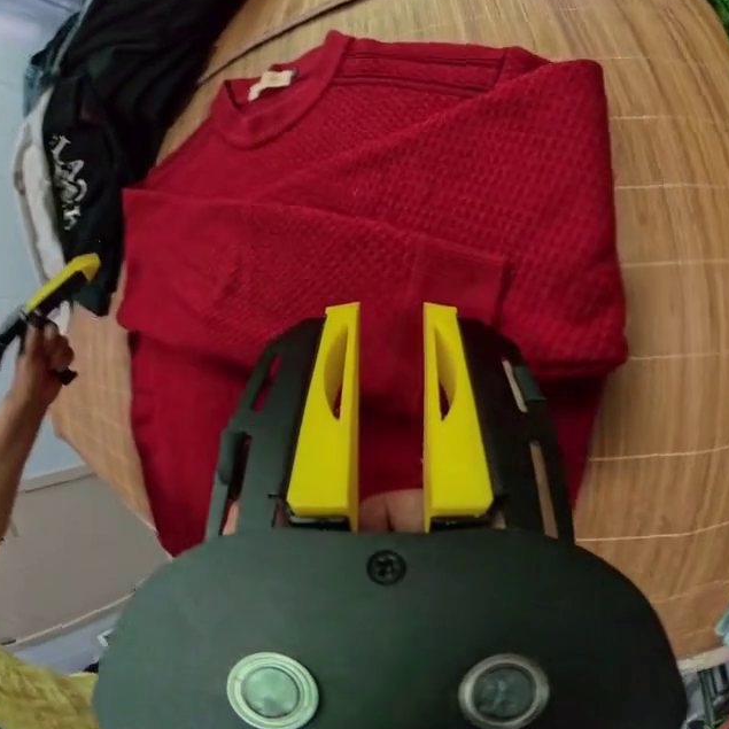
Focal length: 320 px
point <299, 87> camera range:
23.3 cm
Euclidean point <155, 366>–point <248, 172>:
27.5 cm
point <287, 146> depth:
24.8 cm
point <155, 366> depth estimate:
38.1 cm
camera-to-point <248, 172> distance:
27.2 cm
viewer distance to point <404, 209>:
19.7 cm
range to point <587, 328>:
14.5 cm
distance between point <511, 203> and point <299, 87>:
24.1 cm
